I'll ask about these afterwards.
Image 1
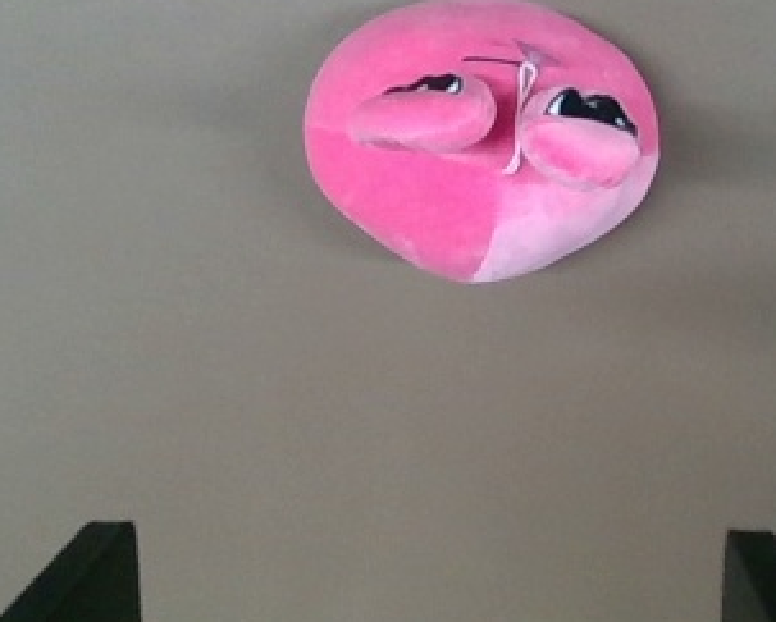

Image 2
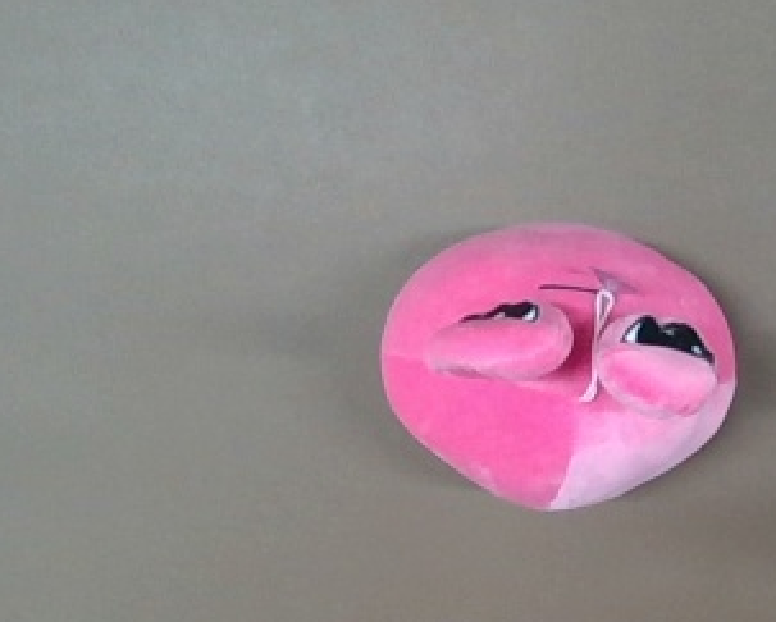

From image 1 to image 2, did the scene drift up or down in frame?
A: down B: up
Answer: A
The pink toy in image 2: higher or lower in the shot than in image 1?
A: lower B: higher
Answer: A
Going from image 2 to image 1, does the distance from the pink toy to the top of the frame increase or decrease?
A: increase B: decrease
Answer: B
